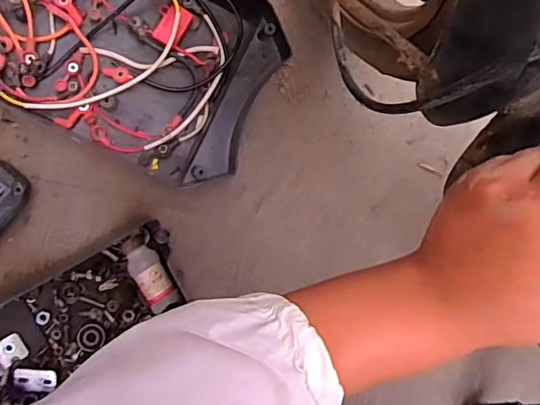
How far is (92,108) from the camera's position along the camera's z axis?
1.690 feet

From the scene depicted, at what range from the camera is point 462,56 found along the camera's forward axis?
340mm

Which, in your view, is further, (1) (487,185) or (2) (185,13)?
(2) (185,13)

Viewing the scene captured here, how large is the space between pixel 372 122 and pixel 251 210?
0.180 m

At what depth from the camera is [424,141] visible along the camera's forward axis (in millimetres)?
622

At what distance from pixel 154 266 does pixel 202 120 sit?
166mm

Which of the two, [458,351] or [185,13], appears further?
[185,13]

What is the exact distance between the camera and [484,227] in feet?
0.882

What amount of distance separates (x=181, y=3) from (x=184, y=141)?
15.2 cm

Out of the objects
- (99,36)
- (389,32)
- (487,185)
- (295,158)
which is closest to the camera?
(487,185)

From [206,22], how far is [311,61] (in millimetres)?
134

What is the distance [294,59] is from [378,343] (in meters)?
0.385

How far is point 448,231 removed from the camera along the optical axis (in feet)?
0.945

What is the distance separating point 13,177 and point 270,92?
0.289 m

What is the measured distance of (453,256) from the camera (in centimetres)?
28.2

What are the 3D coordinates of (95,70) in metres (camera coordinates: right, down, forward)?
(-0.189, -0.143, 0.513)

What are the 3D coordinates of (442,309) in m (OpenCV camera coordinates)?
(0.087, 0.053, 0.279)

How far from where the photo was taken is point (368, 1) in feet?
1.624

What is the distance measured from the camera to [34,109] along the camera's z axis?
49.7 cm

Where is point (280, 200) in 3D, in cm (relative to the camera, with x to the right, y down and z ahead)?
(1.0, -0.4, 59.1)

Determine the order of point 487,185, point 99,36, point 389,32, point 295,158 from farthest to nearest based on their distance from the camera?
point 295,158 > point 99,36 > point 389,32 > point 487,185

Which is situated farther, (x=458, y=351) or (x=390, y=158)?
(x=390, y=158)

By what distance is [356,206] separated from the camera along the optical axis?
2.020 ft
